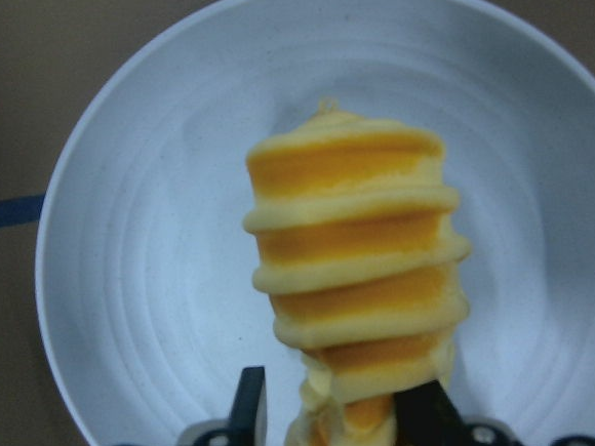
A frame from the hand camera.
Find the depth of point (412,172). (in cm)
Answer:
12.3 centimetres
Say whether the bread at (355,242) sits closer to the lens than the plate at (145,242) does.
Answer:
yes
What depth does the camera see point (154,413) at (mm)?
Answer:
183 millimetres
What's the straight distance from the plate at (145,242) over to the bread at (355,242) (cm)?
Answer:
8.9 centimetres
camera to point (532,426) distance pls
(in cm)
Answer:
17.7 centimetres
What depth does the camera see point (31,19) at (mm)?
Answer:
171 millimetres
